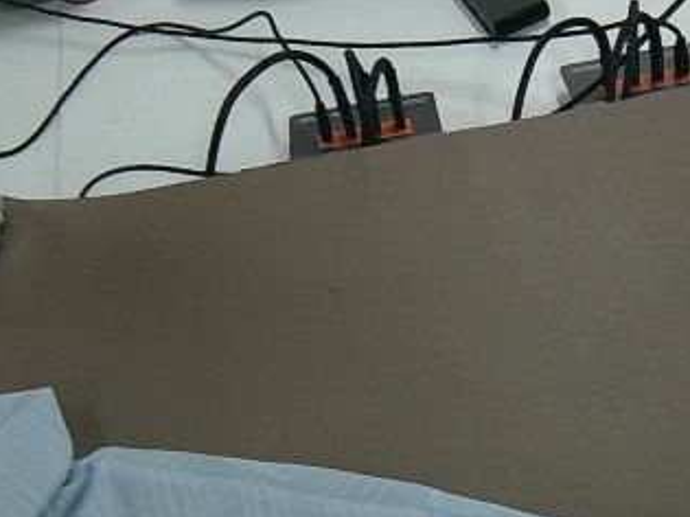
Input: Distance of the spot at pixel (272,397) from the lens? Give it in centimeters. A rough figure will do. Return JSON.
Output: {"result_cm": 45}
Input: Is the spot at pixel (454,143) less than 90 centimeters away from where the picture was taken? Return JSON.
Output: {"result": true}
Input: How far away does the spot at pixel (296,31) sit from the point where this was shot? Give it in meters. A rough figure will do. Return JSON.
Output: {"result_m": 0.72}
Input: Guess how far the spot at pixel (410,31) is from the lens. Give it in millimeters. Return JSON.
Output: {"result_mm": 708}
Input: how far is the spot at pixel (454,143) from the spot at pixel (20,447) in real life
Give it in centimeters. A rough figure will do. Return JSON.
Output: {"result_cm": 25}
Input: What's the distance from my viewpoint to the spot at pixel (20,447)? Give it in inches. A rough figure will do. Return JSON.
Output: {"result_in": 17}
